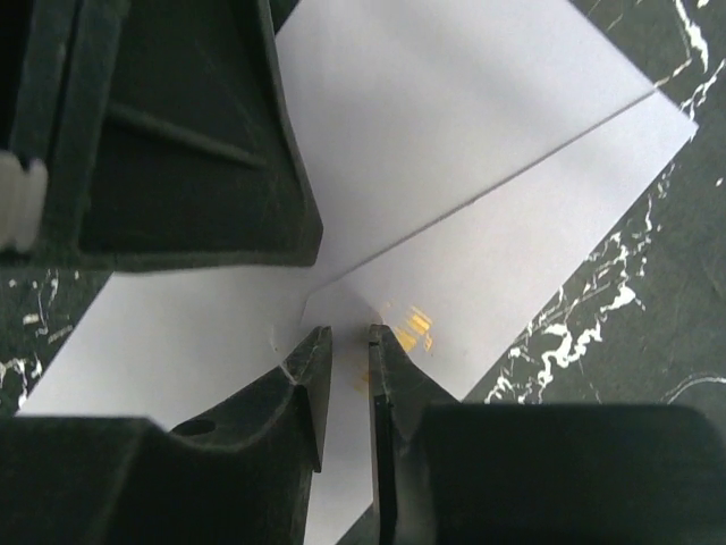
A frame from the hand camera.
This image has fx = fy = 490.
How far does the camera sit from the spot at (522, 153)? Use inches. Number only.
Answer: 5.6
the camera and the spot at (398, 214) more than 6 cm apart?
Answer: Yep
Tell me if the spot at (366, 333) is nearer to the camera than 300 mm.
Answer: Yep
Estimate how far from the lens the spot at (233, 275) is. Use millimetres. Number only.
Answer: 148
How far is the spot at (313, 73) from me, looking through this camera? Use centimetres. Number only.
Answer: 13.7
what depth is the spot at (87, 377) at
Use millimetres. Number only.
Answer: 155
